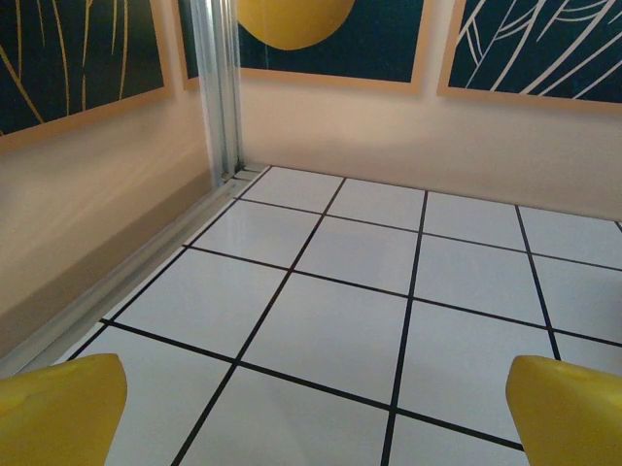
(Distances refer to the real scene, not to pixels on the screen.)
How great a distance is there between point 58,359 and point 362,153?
387 millimetres

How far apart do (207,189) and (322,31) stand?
0.244 m

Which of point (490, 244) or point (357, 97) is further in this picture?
point (357, 97)

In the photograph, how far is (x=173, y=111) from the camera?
17.13 inches

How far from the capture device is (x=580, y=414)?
71mm

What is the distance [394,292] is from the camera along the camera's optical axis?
0.304 m

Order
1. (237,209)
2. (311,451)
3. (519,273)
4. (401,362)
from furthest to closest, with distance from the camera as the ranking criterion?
(237,209), (519,273), (401,362), (311,451)

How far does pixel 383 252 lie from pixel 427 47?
240 millimetres

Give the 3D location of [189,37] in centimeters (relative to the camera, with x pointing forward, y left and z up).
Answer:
(43.7, 13.8, 22.7)

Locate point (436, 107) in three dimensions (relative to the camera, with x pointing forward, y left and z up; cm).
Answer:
(44.2, -14.7, 14.8)

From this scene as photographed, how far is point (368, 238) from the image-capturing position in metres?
0.369

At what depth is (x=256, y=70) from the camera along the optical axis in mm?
488

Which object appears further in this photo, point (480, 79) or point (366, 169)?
point (366, 169)

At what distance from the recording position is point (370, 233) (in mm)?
376

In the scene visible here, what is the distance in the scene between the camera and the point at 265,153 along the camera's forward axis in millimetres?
537

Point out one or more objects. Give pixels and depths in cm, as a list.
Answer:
- metal corner post [219, 87]: 48.4 cm
- beige wall [389, 136]: 47.4 cm

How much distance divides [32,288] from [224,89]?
0.317 metres

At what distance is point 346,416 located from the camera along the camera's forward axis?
214mm
